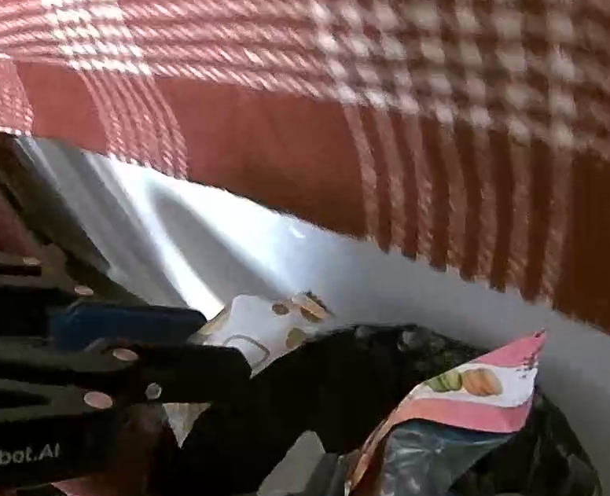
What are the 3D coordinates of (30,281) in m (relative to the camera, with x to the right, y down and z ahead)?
(-0.099, 0.009, 0.195)

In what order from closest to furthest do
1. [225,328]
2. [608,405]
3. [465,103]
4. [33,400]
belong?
1. [33,400]
2. [465,103]
3. [225,328]
4. [608,405]

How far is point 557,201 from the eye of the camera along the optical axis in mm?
166

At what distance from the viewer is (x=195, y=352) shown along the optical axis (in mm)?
178

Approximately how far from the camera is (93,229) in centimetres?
89.7

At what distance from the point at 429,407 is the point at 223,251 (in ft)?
1.46

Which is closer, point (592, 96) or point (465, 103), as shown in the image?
point (592, 96)

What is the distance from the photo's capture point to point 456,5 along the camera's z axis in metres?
0.14

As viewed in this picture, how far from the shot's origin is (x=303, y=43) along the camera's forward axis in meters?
0.20

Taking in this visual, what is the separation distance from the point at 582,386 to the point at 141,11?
29.3cm

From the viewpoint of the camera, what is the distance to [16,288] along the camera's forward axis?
18.6 centimetres

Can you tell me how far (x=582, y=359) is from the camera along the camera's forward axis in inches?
10.85

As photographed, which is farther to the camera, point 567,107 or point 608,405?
point 608,405

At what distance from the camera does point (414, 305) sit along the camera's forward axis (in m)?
0.37

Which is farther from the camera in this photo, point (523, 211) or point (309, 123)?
point (309, 123)

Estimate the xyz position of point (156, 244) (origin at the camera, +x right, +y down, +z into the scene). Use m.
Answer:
(-0.179, -0.007, 0.695)

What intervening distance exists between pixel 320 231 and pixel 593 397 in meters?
0.20

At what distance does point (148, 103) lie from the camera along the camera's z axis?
0.993ft

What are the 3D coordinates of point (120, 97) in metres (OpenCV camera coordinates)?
(-0.107, -0.088, 0.320)

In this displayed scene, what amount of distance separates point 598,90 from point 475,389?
80 millimetres

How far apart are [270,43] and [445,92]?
73 millimetres

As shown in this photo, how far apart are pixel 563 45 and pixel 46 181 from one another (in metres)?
0.89

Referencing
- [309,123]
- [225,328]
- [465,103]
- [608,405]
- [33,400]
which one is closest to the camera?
[33,400]
